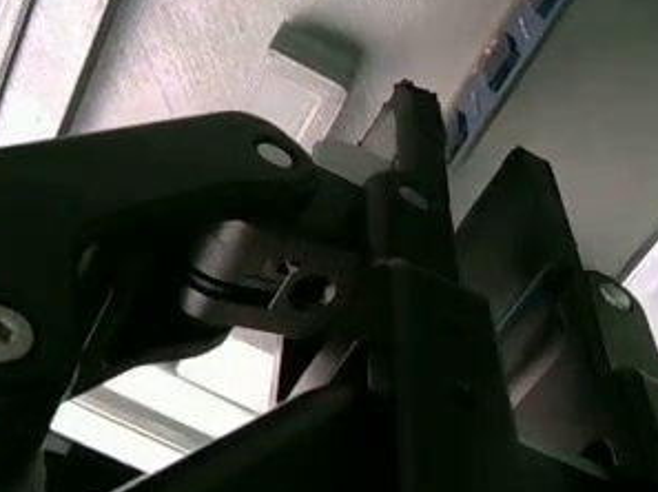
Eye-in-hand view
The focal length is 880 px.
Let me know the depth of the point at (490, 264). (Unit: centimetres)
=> The point at (490, 264) sits about 15 centimetres away.
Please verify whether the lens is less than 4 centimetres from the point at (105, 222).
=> nope
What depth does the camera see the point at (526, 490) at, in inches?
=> Roughly 3 inches from the viewpoint.
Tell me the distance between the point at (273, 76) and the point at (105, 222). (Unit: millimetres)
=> Around 83 millimetres, point to point.
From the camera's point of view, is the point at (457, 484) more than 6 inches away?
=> nope
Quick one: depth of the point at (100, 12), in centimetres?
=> Somewhere near 17 centimetres.
